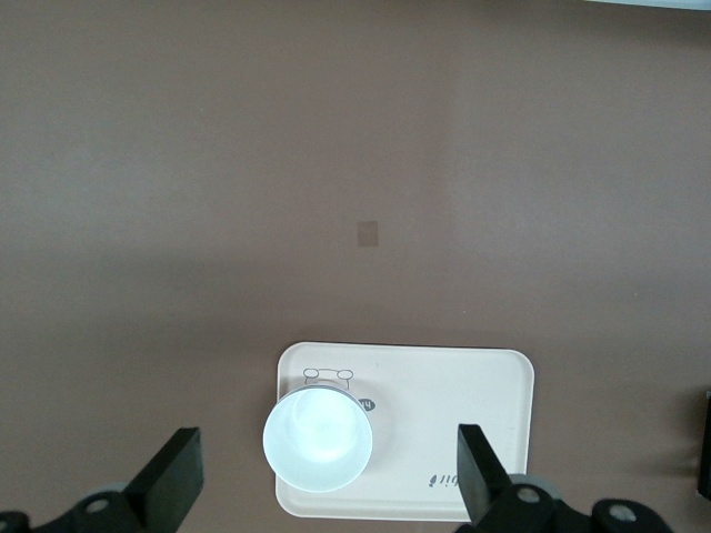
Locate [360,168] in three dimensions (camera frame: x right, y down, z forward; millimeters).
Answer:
(2, -119, 496)

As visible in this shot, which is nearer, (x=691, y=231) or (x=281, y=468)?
(x=281, y=468)

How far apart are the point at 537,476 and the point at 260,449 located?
0.345m

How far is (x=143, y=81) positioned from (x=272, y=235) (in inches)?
8.90

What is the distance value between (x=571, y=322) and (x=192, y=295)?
454 mm

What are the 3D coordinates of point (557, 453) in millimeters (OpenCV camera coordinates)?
(246, 227, 531)

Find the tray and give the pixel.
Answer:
(466,418)

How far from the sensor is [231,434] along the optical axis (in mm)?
523

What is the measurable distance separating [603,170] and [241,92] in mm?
428

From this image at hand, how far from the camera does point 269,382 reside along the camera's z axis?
0.518 metres

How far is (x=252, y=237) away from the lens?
0.502 m

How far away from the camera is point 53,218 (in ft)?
1.630

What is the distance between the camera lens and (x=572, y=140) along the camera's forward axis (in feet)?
1.626

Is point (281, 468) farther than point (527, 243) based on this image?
No

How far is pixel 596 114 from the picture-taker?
49.3 cm

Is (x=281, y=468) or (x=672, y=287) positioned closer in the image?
(x=281, y=468)

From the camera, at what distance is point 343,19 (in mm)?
480

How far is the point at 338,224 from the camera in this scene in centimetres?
50.2
